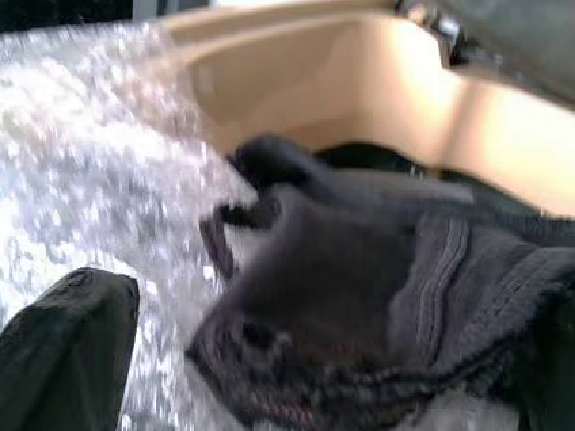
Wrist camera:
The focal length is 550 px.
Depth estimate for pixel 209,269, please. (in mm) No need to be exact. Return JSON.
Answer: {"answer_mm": 126}
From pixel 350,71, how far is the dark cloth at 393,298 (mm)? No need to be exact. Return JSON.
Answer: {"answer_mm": 342}
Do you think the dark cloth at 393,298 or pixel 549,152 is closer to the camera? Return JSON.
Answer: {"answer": "dark cloth at 393,298"}
